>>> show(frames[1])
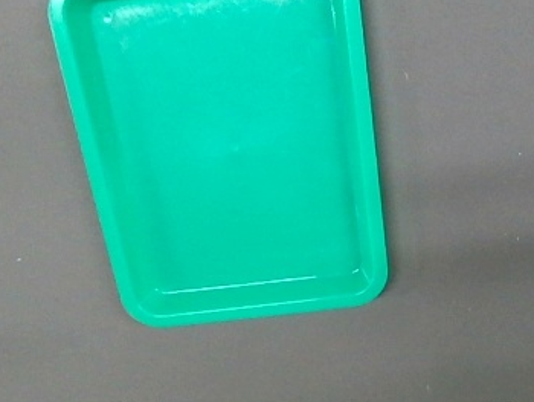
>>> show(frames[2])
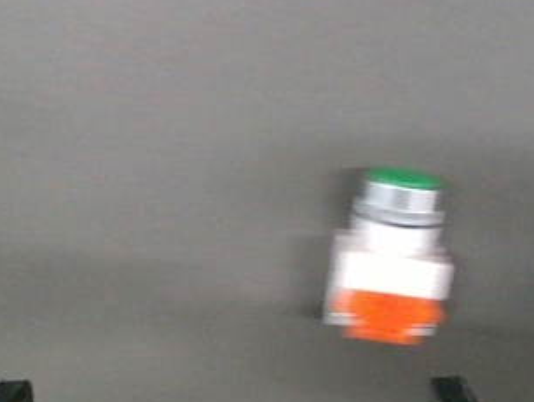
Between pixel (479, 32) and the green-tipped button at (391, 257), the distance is ninety-three millimetres.
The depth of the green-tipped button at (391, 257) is two hundred fifty-five millimetres.
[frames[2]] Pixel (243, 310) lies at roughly two hundred ninety-three millimetres from the camera.
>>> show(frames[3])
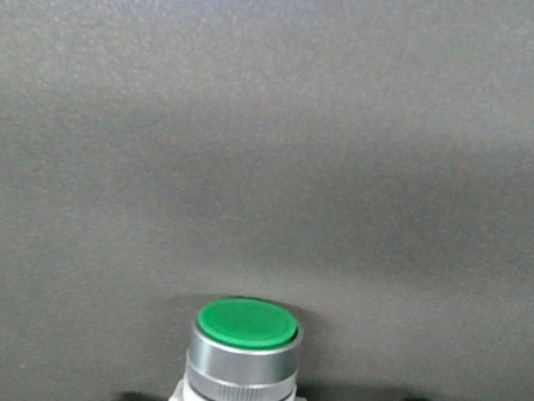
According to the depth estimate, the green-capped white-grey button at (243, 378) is one hundred twenty-four millimetres from the camera.
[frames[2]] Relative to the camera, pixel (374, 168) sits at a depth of two hundred seventy-three millimetres.
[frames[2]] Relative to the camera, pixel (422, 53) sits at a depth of two hundred sixty millimetres.
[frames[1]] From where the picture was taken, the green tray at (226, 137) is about five hundred seventy-three millimetres away.
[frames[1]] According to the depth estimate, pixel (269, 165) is five hundred seventy-six millimetres from the camera.
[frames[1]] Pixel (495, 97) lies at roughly five hundred thirty millimetres from the camera.
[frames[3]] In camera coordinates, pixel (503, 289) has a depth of one hundred thirty-eight millimetres.
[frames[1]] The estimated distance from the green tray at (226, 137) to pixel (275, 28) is one hundred eleven millimetres.
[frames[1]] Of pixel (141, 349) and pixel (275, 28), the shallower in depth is pixel (275, 28).
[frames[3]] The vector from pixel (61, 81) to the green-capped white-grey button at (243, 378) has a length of eighty-four millimetres.
